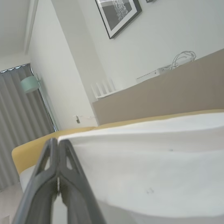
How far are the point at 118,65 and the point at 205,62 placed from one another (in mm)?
1030

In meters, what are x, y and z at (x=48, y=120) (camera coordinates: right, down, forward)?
(-1.211, 0.160, 3.722)

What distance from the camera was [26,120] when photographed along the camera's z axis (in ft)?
11.546

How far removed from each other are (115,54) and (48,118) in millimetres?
2285

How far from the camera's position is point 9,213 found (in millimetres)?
2051

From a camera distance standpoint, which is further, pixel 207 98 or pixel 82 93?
pixel 82 93

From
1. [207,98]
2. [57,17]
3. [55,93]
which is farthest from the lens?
[55,93]

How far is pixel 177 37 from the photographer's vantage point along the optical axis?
1.375m

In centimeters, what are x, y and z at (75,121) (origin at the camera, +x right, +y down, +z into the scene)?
(-46.8, 12.2, 259.5)

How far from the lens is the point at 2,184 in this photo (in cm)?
314.0

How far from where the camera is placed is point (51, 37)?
232.2 cm

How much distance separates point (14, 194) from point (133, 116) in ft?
7.700

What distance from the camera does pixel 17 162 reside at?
255.3cm

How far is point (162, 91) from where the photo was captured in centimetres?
124.3

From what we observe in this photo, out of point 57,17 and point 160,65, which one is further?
point 57,17

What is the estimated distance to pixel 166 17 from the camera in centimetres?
139.0

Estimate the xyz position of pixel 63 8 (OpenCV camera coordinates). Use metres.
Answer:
(-0.492, -1.060, 2.038)

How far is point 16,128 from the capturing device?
134.08 inches

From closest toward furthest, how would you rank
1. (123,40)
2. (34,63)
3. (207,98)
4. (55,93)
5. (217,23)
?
(207,98), (217,23), (123,40), (55,93), (34,63)

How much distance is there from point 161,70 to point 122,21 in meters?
0.602

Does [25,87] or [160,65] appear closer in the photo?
[160,65]

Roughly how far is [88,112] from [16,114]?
1.989 metres

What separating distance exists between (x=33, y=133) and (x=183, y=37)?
300.7cm
